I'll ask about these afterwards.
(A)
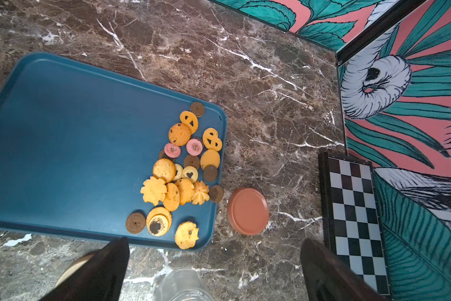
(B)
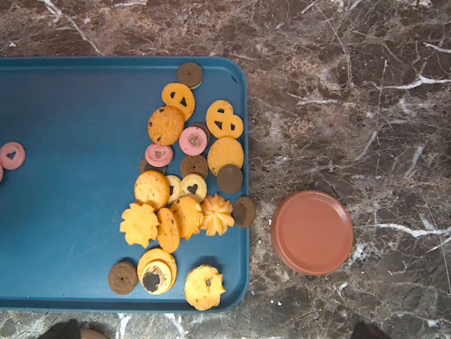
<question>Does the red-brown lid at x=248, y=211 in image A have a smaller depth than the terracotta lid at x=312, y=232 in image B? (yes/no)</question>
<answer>No</answer>
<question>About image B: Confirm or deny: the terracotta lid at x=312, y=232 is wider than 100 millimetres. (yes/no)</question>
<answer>No</answer>
